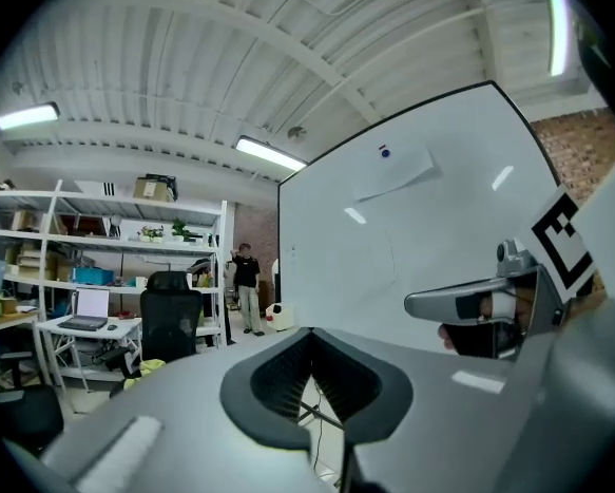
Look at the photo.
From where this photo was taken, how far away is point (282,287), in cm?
Maybe 84.4 centimeters.
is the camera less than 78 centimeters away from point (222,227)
No.
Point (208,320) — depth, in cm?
Roughly 162.8 centimeters.
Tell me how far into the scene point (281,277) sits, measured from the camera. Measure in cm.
Around 85.8 centimeters.
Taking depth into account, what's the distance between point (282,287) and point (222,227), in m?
The distance is about 1.146 meters.
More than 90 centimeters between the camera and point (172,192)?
Yes.
